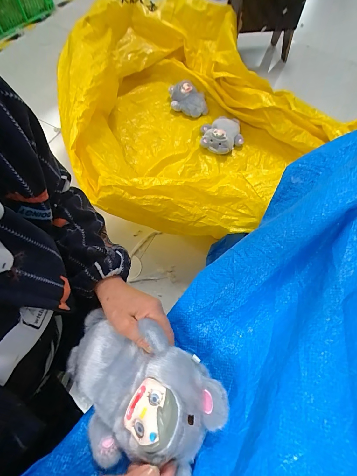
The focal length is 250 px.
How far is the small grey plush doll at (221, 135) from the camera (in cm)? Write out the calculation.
Edge pixels: (200, 140), (243, 140)
True span ≈ 18.7 cm
Span in the image = 243 − 200 = 43 px
Depth = focal length × true span ÷ span in the image = 250 × 18.7 ÷ 43 = 108.7 cm
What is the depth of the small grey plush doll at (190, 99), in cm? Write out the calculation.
Edge pixels: (170, 102), (206, 102)
True span ≈ 15.7 cm
Span in the image = 206 − 170 = 36 px
Depth = focal length × true span ÷ span in the image = 250 × 15.7 ÷ 36 = 109.0 cm
